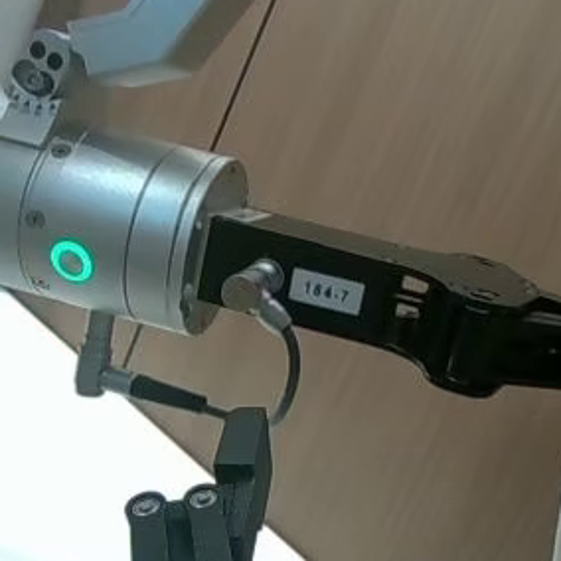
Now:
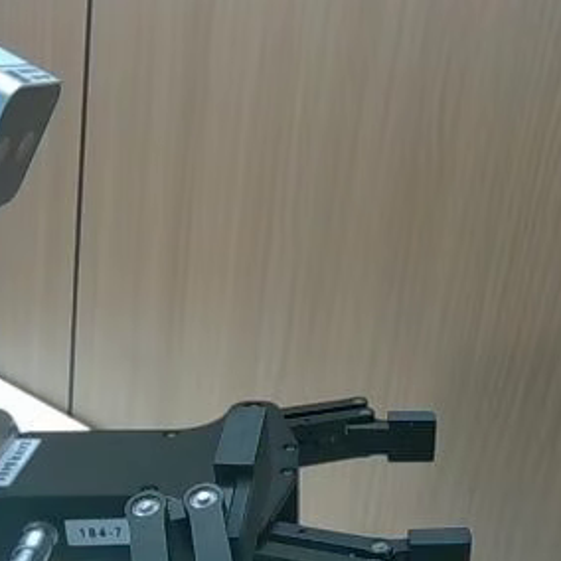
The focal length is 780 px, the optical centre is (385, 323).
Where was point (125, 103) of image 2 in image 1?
[272, 120]
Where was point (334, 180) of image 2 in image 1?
[452, 227]
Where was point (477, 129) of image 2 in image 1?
out of view
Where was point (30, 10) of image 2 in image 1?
hidden
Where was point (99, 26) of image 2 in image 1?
[270, 51]
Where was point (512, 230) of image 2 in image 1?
out of view
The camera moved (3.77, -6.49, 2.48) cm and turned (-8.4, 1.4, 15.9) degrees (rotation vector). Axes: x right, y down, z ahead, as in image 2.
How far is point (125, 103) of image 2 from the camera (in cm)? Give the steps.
In image 1: (272, 120)
Lens distortion: small
Without the rotation = (272, 120) rotated by (8.4, -1.4, -15.9) degrees = (176, 37)
Shift in y = 37 − 103 = -66 px
Pixels from centre = 37 − 323 = -286 px
Depth = (focal length × move down − pixels from centre × move ahead) ÷ shift = (780 × (-6.49) − (-286) × 2.48) ÷ (-66) = (-5062.2 − (-709.28)) ÷ (-66) = -4352.92 ÷ (-66) = 66.0 cm
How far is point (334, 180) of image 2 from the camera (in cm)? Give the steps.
In image 1: (452, 227)
Lens distortion: small
Without the rotation = (452, 227) rotated by (8.4, -1.4, -15.9) degrees = (389, 97)
Shift in y = 97 − 180 = -83 px
Pixels from centre = 97 − 323 = -226 px
Depth = (focal length × move down − pixels from centre × move ahead) ÷ shift = (780 × (-6.49) − (-226) × 2.48) ÷ (-83) = (-5062.2 − (-560.48)) ÷ (-83) = -4501.72 ÷ (-83) = 54.2 cm
